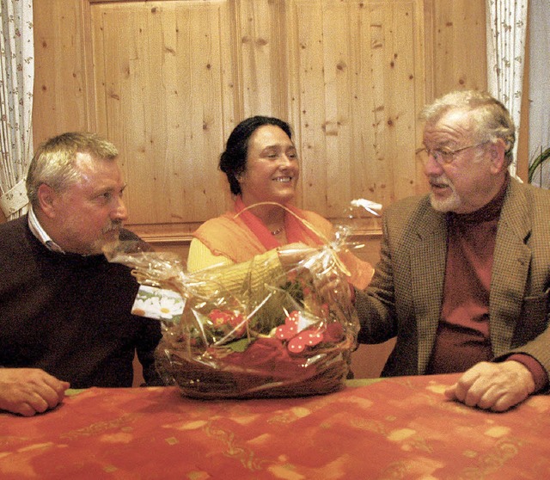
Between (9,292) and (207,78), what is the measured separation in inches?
77.8

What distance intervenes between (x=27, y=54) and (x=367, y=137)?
6.33ft

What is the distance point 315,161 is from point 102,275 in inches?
71.7

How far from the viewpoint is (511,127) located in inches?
83.2

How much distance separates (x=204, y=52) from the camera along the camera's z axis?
3.47 m

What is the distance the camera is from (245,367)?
1211 millimetres

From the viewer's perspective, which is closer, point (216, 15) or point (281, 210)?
point (281, 210)

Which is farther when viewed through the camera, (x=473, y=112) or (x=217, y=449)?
(x=473, y=112)

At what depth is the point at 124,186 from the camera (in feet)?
6.58

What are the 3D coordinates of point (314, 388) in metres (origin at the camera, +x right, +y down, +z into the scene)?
(0.08, 0.30, 1.28)

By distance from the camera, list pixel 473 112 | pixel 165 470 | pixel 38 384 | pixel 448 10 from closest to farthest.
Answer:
pixel 165 470
pixel 38 384
pixel 473 112
pixel 448 10

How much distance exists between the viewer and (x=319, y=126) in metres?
3.49

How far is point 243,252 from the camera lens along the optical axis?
2.37 m

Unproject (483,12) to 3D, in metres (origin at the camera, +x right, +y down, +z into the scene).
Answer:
(1.14, -1.24, 3.41)

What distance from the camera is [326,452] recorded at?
1011 millimetres

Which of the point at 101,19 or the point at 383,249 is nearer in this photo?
the point at 383,249

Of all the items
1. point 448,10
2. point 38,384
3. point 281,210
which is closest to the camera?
point 38,384

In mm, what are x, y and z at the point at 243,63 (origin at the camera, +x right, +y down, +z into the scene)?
(-174, -979, 3465)

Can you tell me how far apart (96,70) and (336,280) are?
8.80 ft

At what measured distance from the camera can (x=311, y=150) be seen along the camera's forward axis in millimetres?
3500

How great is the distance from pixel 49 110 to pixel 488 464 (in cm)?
323

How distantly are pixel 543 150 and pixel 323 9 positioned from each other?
1504mm

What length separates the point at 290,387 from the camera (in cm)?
127
